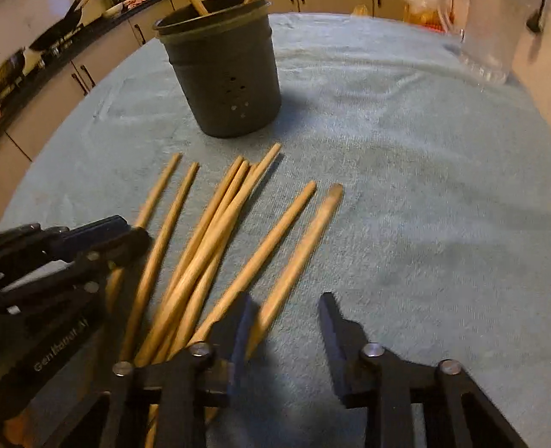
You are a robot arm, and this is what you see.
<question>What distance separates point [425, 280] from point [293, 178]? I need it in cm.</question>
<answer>My estimate is 9.7 cm.</answer>
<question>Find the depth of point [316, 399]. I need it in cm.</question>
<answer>9.8 cm or so.</answer>
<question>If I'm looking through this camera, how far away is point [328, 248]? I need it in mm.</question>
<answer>Estimated at 134 mm.</answer>
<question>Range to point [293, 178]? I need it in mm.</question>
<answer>I'd estimate 160 mm.</answer>
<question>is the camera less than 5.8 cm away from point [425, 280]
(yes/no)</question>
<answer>No</answer>
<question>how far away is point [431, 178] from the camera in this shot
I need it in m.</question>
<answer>0.145 m from the camera.</answer>
